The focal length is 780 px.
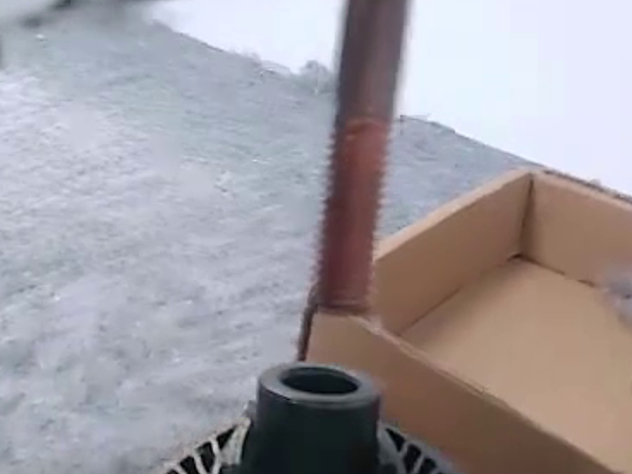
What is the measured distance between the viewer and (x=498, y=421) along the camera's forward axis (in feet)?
0.643

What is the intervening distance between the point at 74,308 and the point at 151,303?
2.7 cm

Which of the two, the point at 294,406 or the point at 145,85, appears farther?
the point at 145,85

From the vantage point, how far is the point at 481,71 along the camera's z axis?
18.78 inches

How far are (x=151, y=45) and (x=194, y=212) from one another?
0.849ft

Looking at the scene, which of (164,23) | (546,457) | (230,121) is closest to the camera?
(546,457)

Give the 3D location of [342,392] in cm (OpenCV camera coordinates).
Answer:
(0.4, 2.6, 12.9)

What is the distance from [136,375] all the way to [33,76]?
300mm

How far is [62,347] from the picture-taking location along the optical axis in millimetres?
259

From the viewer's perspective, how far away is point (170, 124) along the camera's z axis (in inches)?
17.27

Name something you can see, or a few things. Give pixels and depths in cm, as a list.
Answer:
- black sleeve [309,421]: 11.0 cm

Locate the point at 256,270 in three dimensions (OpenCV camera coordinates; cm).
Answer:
(-2.4, 1.3, 31.0)

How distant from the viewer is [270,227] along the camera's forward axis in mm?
343

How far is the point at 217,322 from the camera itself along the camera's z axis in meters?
0.275

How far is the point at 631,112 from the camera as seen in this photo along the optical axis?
429 millimetres

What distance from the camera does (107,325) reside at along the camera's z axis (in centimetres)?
27.2

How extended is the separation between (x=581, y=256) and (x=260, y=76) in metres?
0.272

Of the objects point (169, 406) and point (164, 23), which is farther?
point (164, 23)
